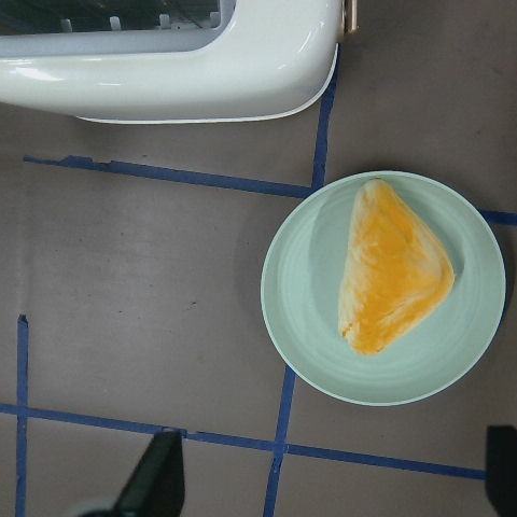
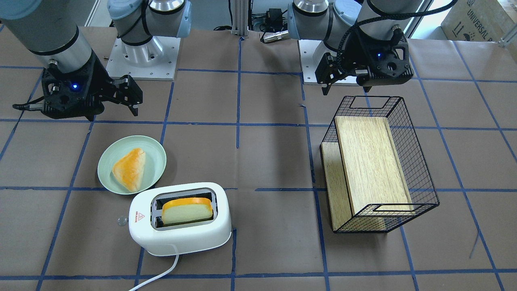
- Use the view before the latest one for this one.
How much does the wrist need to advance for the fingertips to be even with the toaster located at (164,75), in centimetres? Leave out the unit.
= 10.1
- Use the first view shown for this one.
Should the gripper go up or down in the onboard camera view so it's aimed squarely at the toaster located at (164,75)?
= up
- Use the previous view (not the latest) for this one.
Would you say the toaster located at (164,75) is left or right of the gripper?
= left
